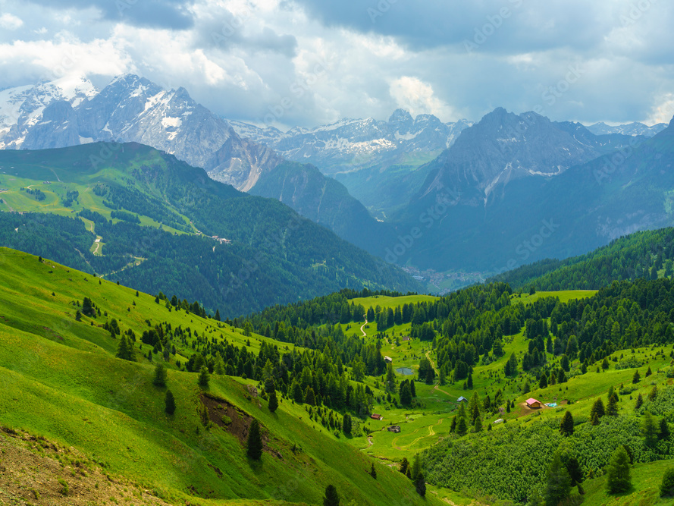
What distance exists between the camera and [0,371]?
64.5m

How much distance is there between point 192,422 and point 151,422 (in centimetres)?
637

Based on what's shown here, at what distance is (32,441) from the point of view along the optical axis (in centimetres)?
5502

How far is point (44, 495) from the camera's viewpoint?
154 feet

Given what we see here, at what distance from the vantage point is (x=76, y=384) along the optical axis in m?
77.1

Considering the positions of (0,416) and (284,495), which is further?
(284,495)

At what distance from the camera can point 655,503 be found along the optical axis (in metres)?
77.0

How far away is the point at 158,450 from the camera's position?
6925cm

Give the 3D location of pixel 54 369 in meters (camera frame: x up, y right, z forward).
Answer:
(-18.29, -44.48, 77.52)

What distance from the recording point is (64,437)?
59.3m

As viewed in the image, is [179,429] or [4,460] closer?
[4,460]

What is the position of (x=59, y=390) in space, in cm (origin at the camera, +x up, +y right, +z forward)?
(-1992, -4042, 7180)

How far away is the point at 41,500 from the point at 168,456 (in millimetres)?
23965

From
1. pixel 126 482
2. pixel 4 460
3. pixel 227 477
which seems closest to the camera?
pixel 4 460

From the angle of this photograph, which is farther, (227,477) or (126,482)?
(227,477)

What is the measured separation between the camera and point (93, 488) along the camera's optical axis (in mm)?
52369

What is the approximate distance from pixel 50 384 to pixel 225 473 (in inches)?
1154

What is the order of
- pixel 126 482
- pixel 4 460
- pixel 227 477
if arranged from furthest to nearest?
pixel 227 477
pixel 126 482
pixel 4 460

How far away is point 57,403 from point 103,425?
6478mm

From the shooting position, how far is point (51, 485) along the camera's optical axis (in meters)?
48.9

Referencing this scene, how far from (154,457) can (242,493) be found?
14.5 m

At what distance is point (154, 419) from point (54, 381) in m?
15.9

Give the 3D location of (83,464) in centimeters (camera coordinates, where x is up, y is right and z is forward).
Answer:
(-2399, -2879, 5606)
